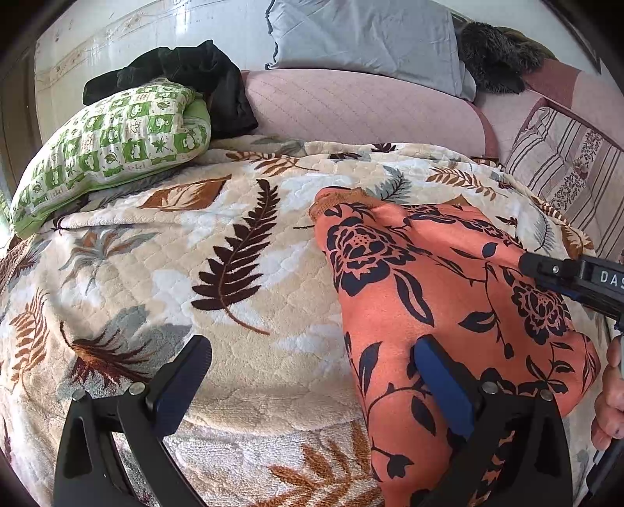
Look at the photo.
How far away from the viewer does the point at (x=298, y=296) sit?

19.8 cm

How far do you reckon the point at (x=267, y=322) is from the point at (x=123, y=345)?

12.9 cm

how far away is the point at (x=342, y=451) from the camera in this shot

11.0 cm

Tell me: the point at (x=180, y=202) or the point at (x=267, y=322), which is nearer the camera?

the point at (x=267, y=322)

